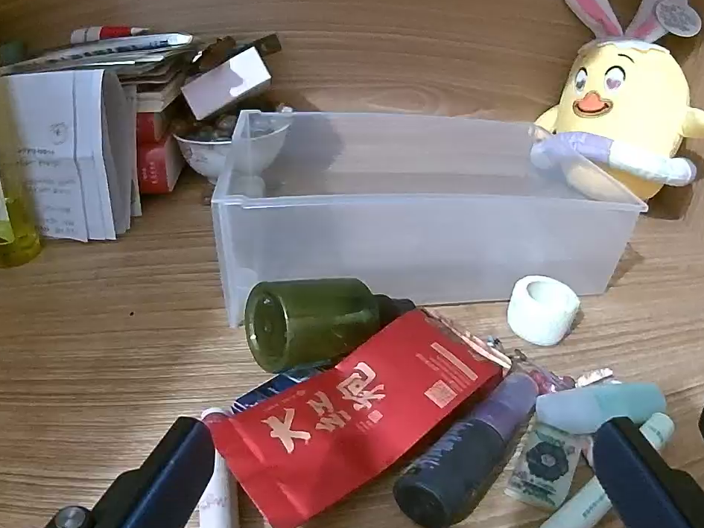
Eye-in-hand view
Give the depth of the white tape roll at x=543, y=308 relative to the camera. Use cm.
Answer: From the lens, the white tape roll at x=543, y=308 is about 24.5 centimeters away.
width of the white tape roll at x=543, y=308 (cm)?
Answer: To grasp the white tape roll at x=543, y=308, the gripper must open about 4.0 centimeters.
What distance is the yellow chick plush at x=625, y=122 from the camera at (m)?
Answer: Measured from the camera, the yellow chick plush at x=625, y=122 is 0.367 meters away.
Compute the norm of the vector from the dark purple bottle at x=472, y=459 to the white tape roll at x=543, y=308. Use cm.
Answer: The real-world distance between the dark purple bottle at x=472, y=459 and the white tape roll at x=543, y=308 is approximately 10.9 centimeters.
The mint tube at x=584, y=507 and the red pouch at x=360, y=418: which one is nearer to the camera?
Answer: Of the mint tube at x=584, y=507 and the red pouch at x=360, y=418, nearest the camera position is the mint tube.
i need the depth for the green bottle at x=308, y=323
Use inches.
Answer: The distance from the camera to the green bottle at x=308, y=323 is 7.7 inches.
